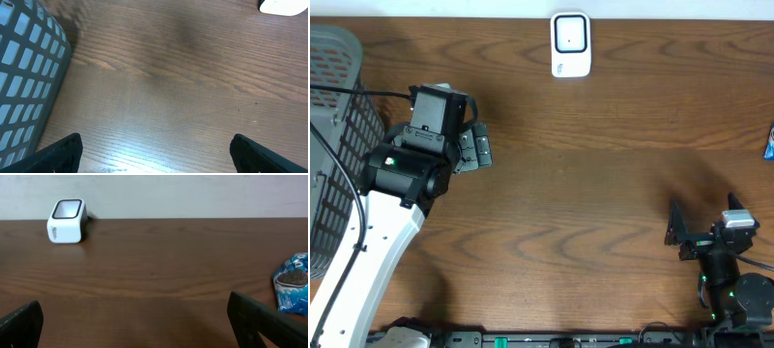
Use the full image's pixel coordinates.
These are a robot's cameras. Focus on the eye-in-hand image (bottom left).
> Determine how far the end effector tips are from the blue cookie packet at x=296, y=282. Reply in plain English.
The gap from the gripper tips to the blue cookie packet at x=296, y=282 is around 324 mm.
